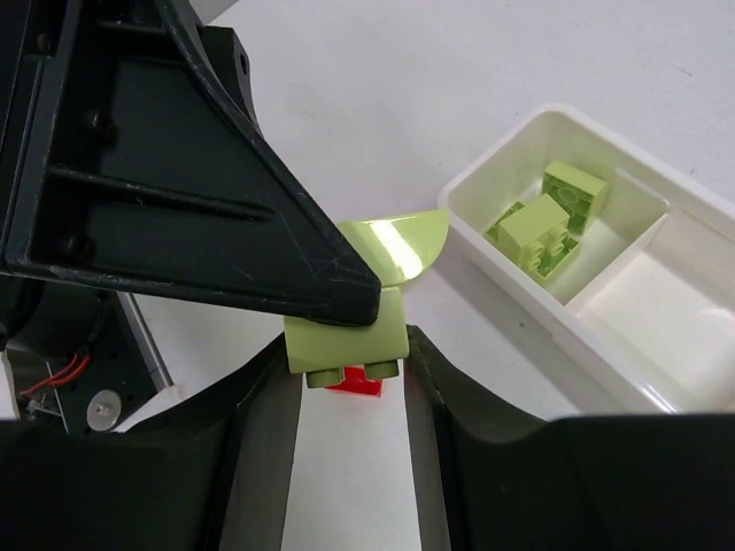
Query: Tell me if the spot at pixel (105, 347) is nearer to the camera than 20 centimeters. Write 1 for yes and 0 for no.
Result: 0
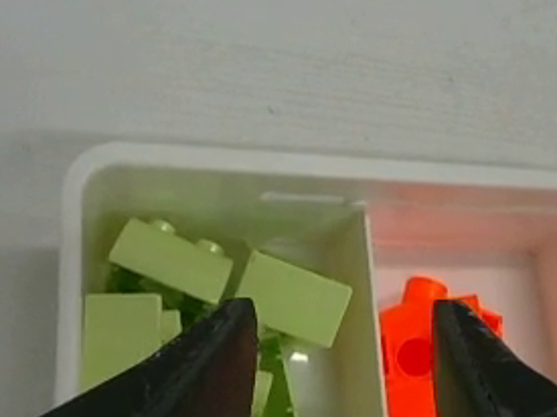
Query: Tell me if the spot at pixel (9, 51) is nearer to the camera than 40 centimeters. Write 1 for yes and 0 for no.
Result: 1
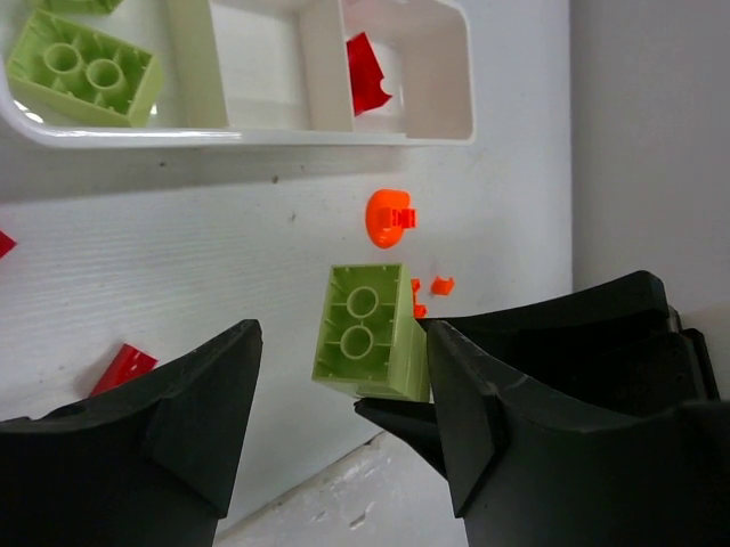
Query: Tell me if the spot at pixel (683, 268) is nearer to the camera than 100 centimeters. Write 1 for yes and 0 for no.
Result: 1
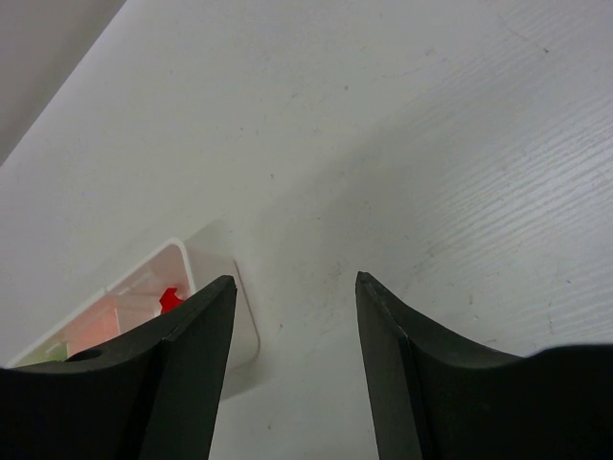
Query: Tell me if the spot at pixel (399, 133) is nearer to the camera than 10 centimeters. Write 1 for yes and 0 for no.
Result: 0
